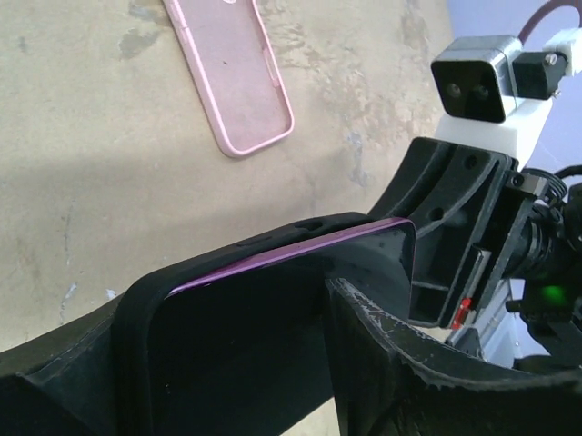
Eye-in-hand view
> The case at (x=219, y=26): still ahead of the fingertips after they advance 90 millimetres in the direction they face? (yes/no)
yes
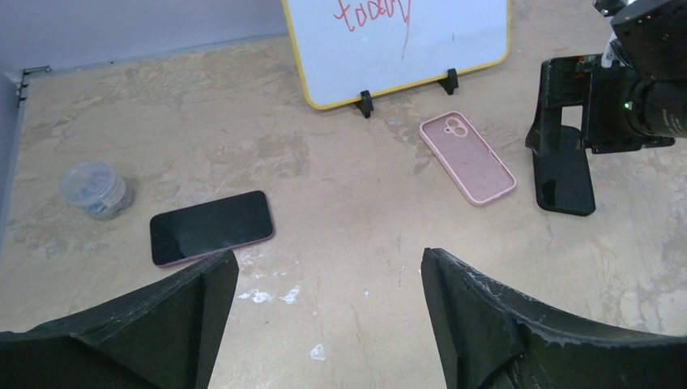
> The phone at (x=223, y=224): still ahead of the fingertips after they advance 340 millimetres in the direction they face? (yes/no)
no
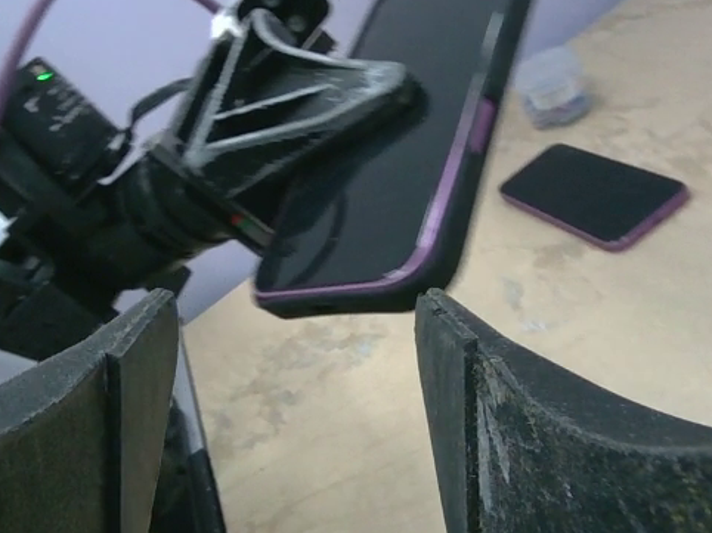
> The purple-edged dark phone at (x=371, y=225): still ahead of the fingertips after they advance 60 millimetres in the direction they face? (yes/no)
no
